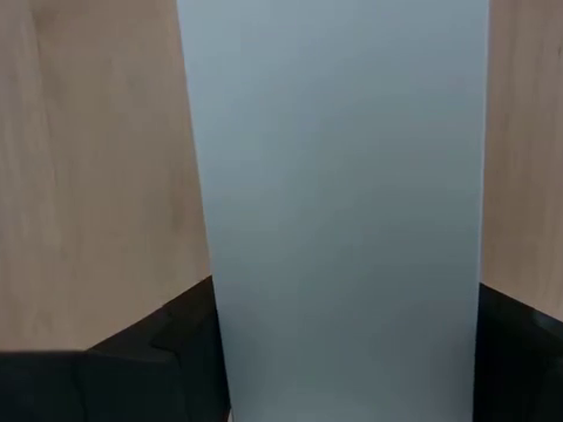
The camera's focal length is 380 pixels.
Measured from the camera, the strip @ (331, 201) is 0.066 m away.
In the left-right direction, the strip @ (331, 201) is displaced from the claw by 0.005 m to the left.
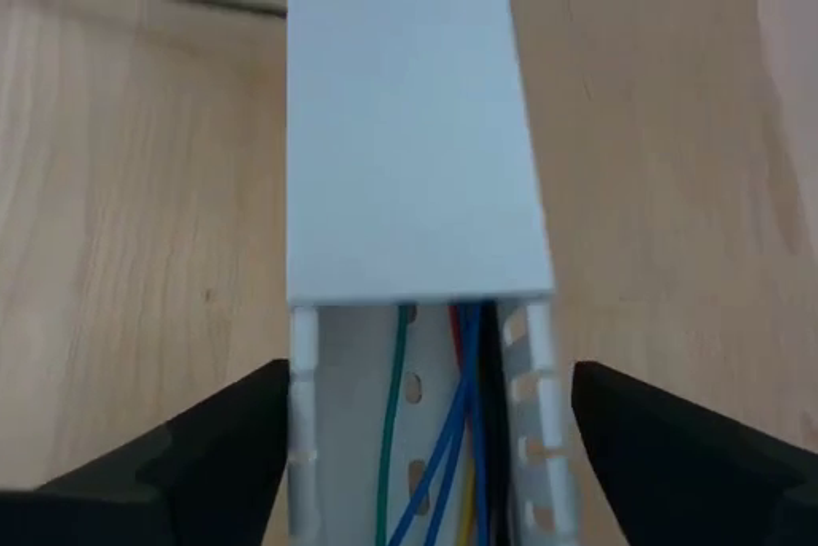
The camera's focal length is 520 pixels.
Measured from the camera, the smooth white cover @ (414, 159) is 0.099 m away.
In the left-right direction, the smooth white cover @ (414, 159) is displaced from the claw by 0.006 m to the left.
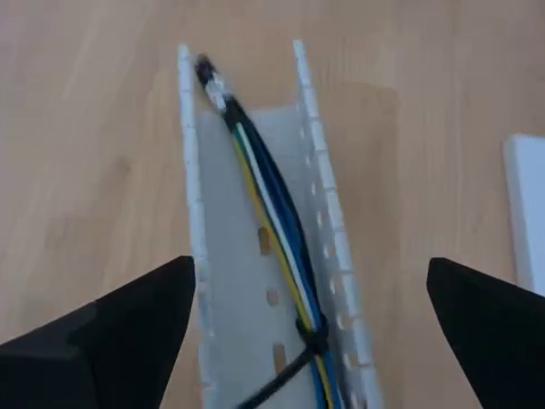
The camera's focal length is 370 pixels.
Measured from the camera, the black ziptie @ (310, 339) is 0.152 m away.
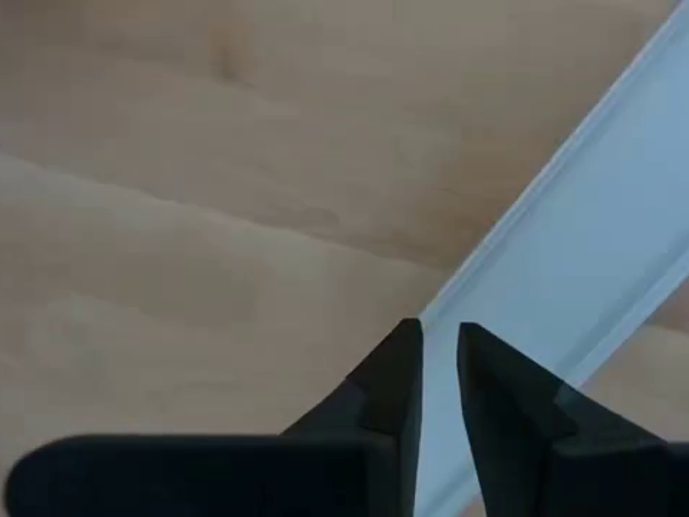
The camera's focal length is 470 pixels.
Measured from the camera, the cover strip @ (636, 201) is 0.140 m away.
